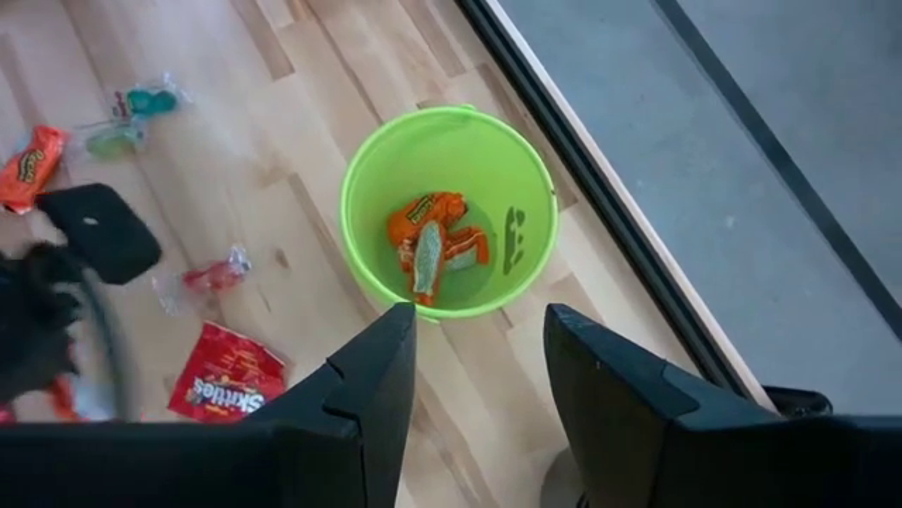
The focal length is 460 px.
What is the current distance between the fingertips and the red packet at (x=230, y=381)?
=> The red packet at (x=230, y=381) is 33.0 centimeters away.
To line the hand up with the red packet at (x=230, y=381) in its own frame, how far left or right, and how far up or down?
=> It's 18.7 centimeters left and 17.2 centimeters down in the gripper's frame.
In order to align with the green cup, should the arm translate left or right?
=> Left, as far as I can tell.
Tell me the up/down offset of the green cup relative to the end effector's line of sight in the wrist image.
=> Estimate: 0.4 centimeters up.
